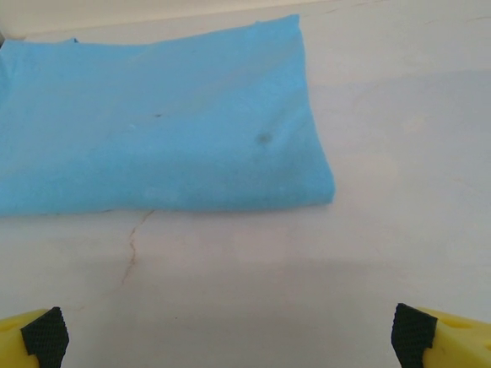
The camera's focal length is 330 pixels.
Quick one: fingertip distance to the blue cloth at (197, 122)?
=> approx. 16.8 cm
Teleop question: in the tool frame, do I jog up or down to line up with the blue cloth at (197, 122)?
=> up
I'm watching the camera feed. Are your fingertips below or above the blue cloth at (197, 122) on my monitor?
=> below
